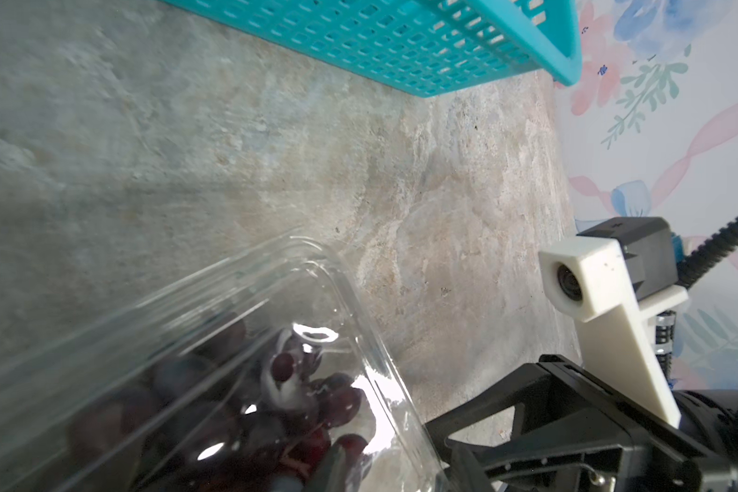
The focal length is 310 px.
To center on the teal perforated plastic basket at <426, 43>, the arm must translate right.
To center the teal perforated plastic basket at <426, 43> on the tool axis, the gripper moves 0.6 in to the right and 4.6 in up.
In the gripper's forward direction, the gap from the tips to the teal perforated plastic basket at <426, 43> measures 5.5 in.
